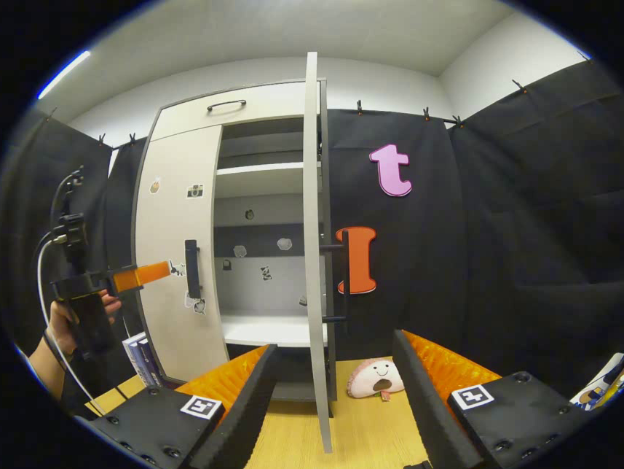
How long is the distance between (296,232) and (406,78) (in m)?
1.287

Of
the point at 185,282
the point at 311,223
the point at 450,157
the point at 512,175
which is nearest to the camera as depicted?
the point at 311,223

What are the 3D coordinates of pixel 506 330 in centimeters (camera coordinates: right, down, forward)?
(69.4, 38.4, 55.5)

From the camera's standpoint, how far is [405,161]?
0.799 m

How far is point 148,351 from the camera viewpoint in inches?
15.55

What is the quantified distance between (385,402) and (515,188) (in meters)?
0.915

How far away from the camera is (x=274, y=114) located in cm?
42.1

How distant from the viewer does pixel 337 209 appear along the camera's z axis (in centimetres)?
78.7

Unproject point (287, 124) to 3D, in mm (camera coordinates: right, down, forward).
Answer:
(-58, -272, 459)

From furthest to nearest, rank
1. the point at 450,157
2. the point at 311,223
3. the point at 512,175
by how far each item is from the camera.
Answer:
1. the point at 450,157
2. the point at 512,175
3. the point at 311,223

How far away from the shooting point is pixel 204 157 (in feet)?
1.385

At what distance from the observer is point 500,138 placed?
0.612 m

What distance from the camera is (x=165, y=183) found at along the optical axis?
43.3cm

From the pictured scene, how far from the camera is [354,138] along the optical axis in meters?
0.815

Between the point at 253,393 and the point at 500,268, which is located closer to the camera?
the point at 253,393

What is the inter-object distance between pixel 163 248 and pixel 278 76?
1276mm

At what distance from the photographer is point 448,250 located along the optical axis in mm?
773

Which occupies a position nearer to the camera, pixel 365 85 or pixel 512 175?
pixel 512 175

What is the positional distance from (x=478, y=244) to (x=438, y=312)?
34.1cm

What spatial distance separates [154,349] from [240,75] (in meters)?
1.588

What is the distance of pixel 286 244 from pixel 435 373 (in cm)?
59.4

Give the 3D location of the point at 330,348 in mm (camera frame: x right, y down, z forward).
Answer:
(31, 245, 397)

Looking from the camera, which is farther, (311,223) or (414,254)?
(414,254)
